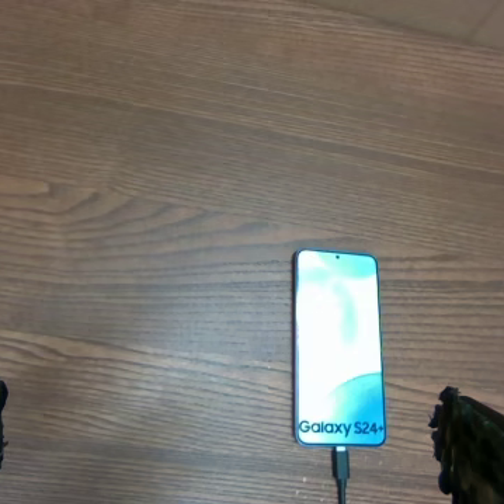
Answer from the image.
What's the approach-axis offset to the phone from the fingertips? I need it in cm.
21.1 cm

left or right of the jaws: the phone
right

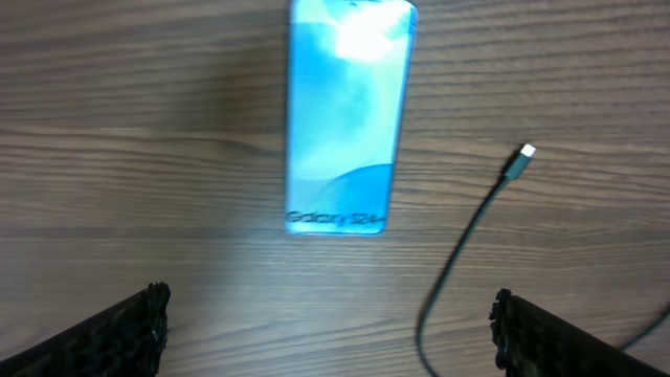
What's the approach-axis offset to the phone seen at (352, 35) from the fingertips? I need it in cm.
15.2 cm

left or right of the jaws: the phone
right

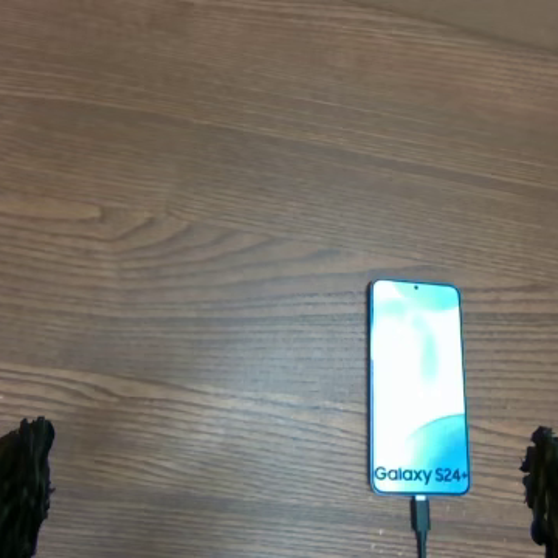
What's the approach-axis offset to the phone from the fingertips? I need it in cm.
21.3 cm

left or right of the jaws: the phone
right

